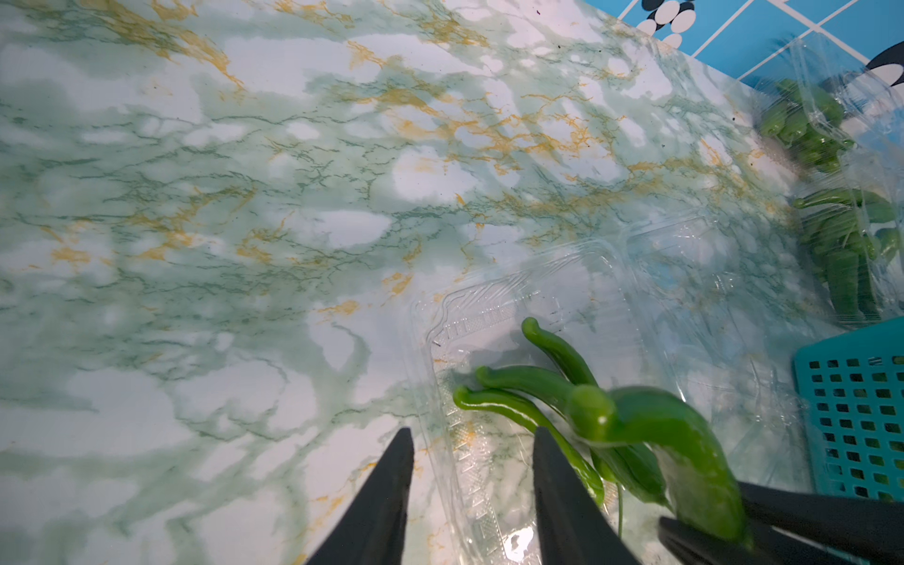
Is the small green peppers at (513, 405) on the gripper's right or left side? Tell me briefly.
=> Compared with the jaws, the small green peppers at (513, 405) is off to the right.
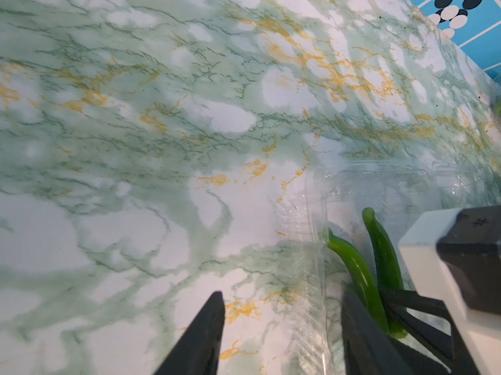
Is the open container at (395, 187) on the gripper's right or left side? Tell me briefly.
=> Compared with the jaws, the open container at (395, 187) is off to the right.
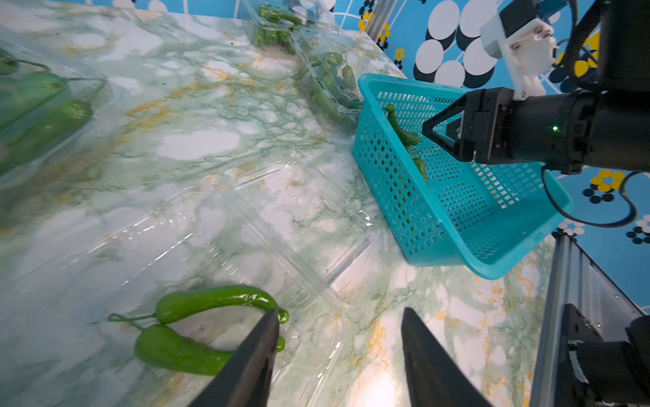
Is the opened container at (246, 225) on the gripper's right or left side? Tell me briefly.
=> Compared with the jaws, the opened container at (246, 225) is off to the left.
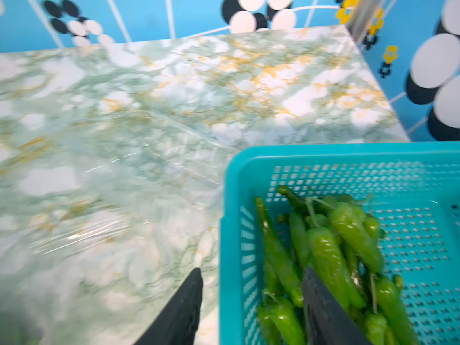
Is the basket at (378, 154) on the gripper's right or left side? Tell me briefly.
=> Compared with the jaws, the basket at (378, 154) is off to the right.
